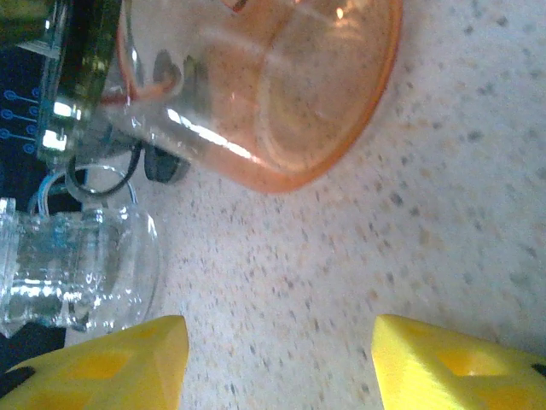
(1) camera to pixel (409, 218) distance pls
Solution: 104 mm, roughly.
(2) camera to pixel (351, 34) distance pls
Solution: 131 mm, roughly.
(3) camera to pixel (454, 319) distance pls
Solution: 89 mm, roughly.
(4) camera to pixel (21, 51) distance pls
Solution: 624 mm, roughly.
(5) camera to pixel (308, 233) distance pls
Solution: 137 mm, roughly.
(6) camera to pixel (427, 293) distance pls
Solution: 96 mm, roughly.
